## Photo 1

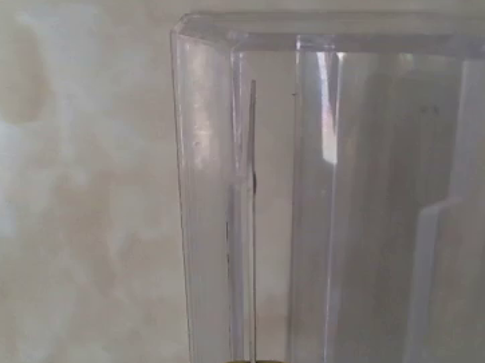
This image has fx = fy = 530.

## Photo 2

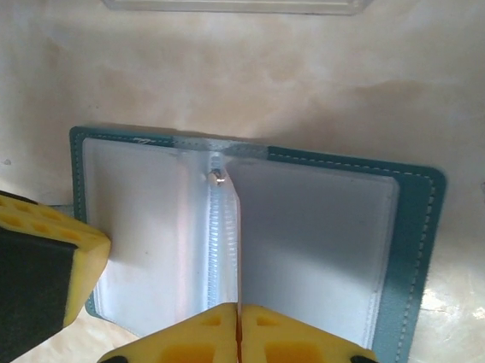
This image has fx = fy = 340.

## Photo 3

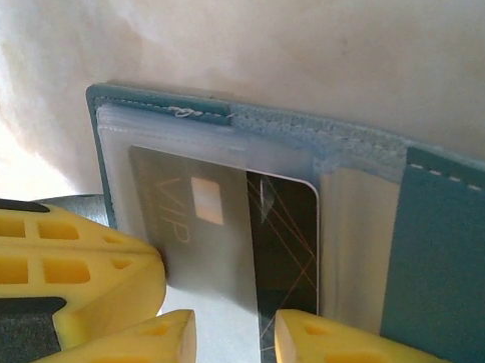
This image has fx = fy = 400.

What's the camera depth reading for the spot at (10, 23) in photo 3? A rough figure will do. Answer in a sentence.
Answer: From the lens, the spot at (10, 23) in photo 3 is about 15 centimeters away.
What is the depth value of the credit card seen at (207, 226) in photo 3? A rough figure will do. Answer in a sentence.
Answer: Relative to the camera, the credit card seen at (207, 226) in photo 3 sits at a depth of 10 centimeters.
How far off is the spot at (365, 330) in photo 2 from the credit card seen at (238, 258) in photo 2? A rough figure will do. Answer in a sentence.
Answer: As the crow flies, the credit card seen at (238, 258) in photo 2 to the spot at (365, 330) in photo 2 is 6 centimeters.
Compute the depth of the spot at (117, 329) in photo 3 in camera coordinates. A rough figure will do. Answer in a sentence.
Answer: The camera depth at the spot at (117, 329) in photo 3 is 9 centimeters.
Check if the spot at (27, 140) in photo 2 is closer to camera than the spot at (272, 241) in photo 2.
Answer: No
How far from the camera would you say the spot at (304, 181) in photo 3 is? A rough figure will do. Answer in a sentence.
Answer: Measured from the camera, the spot at (304, 181) in photo 3 is 8 centimeters away.
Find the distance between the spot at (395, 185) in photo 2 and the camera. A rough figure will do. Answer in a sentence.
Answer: Seen from the camera, the spot at (395, 185) in photo 2 lies at a depth of 11 centimeters.
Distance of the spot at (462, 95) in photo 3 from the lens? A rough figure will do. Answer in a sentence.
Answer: Looking through the camera, the spot at (462, 95) in photo 3 is about 6 centimeters away.
